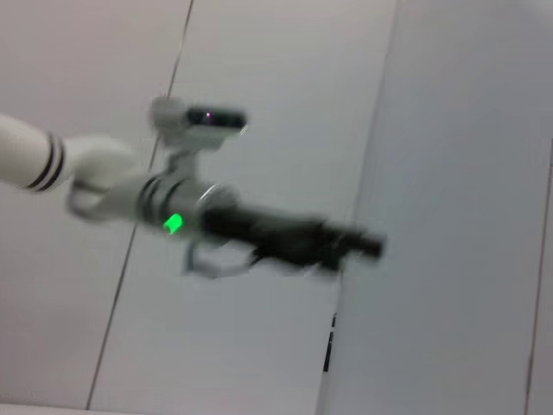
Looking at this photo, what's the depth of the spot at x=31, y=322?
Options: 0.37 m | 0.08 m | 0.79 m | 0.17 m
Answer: 0.79 m
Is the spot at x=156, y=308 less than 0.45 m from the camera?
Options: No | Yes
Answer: No
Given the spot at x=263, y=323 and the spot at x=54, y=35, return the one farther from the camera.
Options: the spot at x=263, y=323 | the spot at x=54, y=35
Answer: the spot at x=263, y=323
